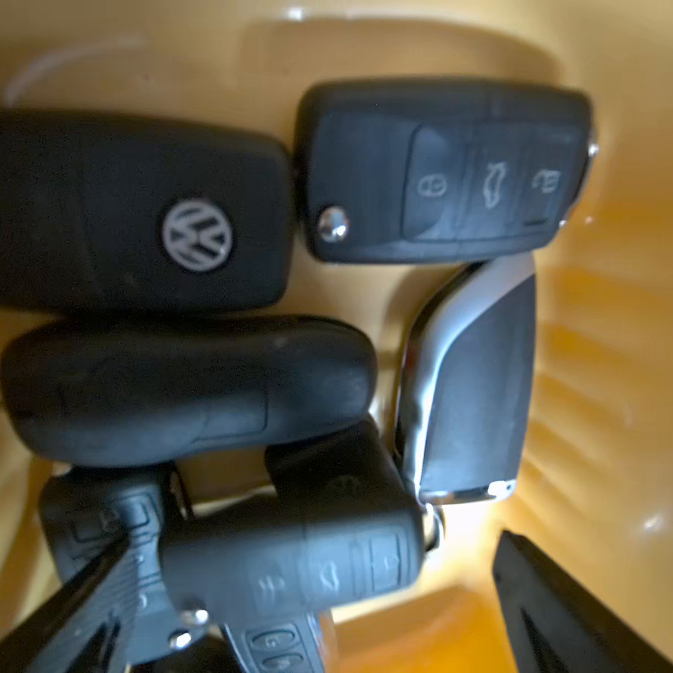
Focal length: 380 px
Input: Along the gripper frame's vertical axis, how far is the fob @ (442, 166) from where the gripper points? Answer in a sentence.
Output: Go 8.3 centimeters up.
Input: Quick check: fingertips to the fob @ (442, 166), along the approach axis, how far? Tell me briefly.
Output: 1.7 centimeters or so.
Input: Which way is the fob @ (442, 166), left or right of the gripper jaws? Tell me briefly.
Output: Going by the photo, right.
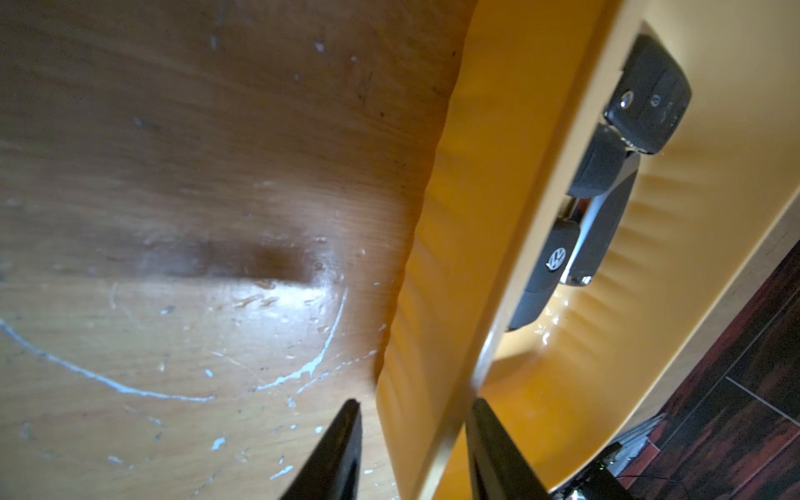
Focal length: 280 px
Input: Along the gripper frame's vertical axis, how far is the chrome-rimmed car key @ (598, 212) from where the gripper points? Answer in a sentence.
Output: Go 3.8 centimeters up.
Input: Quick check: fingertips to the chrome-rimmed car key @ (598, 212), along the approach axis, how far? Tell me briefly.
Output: 8.1 centimeters or so.
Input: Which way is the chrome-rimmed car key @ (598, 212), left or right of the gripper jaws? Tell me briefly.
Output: Going by the photo, right.
